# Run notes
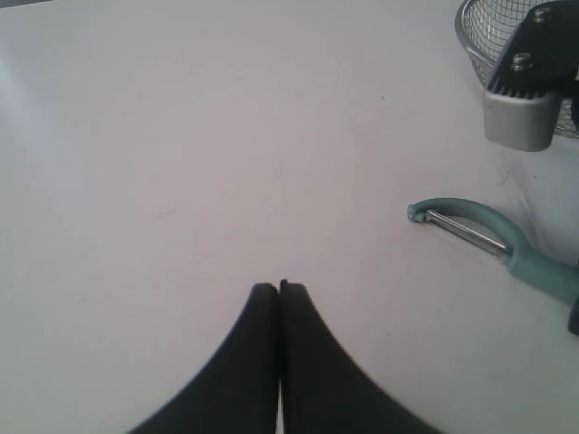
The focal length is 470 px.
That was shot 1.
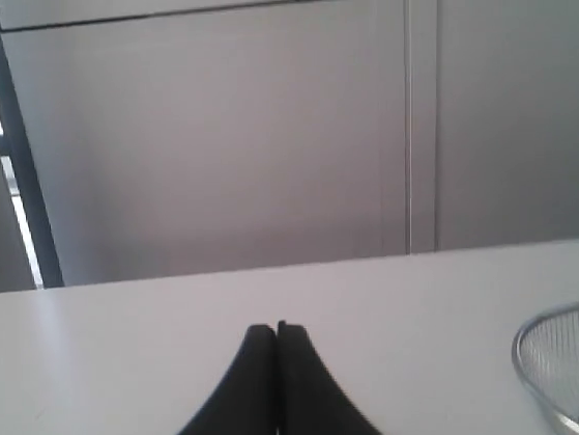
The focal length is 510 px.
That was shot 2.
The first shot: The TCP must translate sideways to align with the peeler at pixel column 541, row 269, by 5.5 in to the right.
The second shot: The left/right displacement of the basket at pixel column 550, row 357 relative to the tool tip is 9.5 in to the right.
